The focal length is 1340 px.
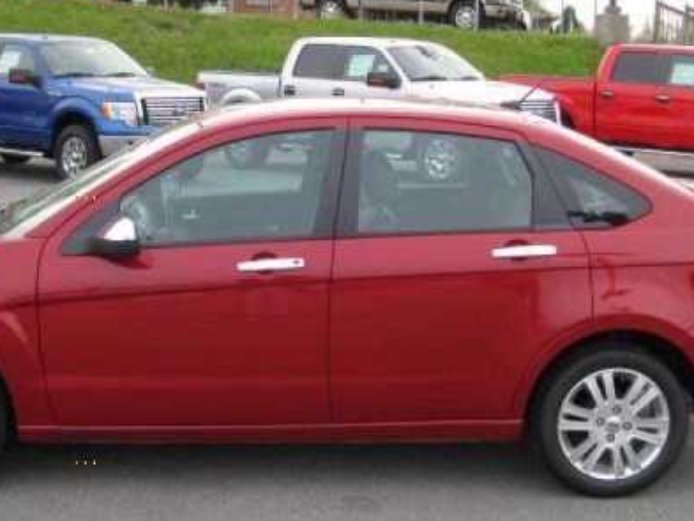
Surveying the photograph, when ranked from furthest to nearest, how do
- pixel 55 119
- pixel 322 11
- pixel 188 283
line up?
pixel 322 11, pixel 55 119, pixel 188 283

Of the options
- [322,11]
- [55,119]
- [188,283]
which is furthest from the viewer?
[322,11]

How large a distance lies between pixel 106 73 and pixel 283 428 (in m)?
12.5

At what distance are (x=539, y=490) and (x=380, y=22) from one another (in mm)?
27721

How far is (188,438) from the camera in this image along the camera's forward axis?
17.8ft

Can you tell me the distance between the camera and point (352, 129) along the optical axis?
5528 millimetres

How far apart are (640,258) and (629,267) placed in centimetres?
6

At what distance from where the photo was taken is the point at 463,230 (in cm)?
543

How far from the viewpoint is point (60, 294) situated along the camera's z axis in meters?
5.25

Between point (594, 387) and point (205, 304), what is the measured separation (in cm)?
158

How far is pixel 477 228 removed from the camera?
17.8 feet

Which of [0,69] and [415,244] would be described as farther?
[0,69]

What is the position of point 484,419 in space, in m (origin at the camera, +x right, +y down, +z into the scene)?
(0.56, 0.64, 5.44)

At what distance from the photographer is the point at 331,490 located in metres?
5.52

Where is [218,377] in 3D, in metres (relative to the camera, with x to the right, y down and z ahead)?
(-0.51, 0.46, 5.31)

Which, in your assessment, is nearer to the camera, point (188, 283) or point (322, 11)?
point (188, 283)

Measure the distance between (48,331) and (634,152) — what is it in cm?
1519

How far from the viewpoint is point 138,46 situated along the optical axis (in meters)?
29.8

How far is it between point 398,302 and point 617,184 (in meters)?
1.05

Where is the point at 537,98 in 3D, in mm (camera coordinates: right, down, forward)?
(2469, -2106, 17511)

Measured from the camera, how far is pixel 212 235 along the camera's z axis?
5.37m

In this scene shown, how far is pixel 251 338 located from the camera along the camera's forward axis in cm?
529

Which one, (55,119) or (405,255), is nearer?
(405,255)
